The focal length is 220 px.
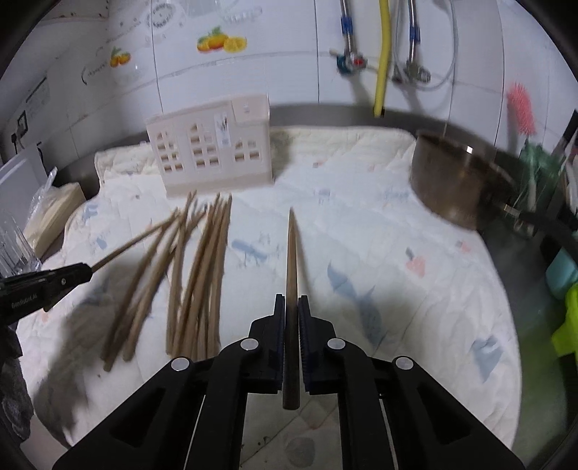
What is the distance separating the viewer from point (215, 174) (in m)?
0.317

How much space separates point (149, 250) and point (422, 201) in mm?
382

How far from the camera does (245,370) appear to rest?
6.9 cm

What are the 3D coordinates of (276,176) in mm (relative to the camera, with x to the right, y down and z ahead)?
(-19, -118, 366)

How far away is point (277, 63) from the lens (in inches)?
12.40

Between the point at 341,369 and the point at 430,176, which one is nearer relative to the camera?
the point at 341,369

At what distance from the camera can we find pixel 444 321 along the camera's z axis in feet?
0.497

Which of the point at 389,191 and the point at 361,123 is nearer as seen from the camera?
the point at 389,191

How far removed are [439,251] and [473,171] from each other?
109 millimetres

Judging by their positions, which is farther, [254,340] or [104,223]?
[104,223]

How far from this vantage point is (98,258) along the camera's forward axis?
0.769 ft

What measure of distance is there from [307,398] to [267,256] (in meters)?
0.141

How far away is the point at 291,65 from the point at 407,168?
0.999ft

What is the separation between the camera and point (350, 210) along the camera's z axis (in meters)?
0.280

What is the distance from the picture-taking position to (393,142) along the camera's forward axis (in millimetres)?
383

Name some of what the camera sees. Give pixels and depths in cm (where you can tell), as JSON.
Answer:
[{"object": "yellow hose", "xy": [382, 54]}, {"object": "steel pot", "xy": [459, 180], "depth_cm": 20.7}]

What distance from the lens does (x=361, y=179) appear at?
13.67 inches

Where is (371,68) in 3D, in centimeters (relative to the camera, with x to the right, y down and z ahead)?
(16.6, -35.3, 31.5)
